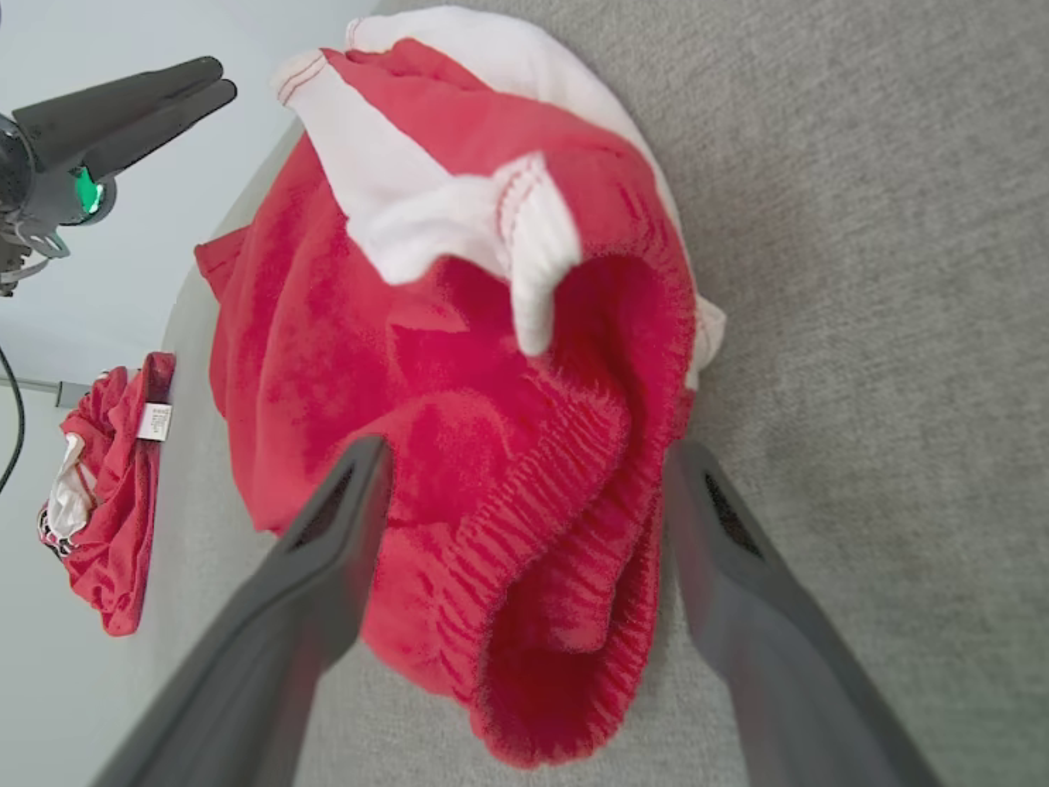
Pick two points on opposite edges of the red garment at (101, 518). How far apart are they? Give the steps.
Physical size ≈ 19.8 cm
Endpoints: (91, 603), (121, 368)
Apparent size = √((121 - 91)² + (603 - 368)²) = 237 px
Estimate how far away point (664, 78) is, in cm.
16.8
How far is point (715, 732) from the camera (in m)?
0.134
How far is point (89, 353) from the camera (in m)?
1.223
